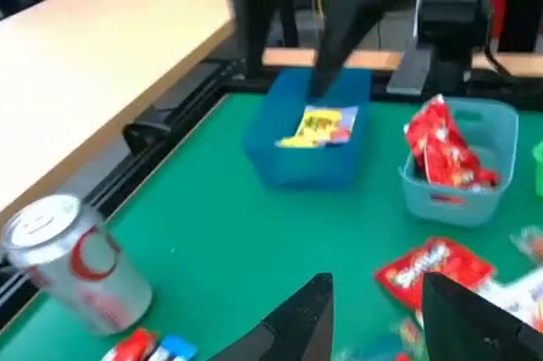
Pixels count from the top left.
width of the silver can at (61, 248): 6.3 centimetres.
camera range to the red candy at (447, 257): 36.3 centimetres.
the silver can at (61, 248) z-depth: 28.6 centimetres.
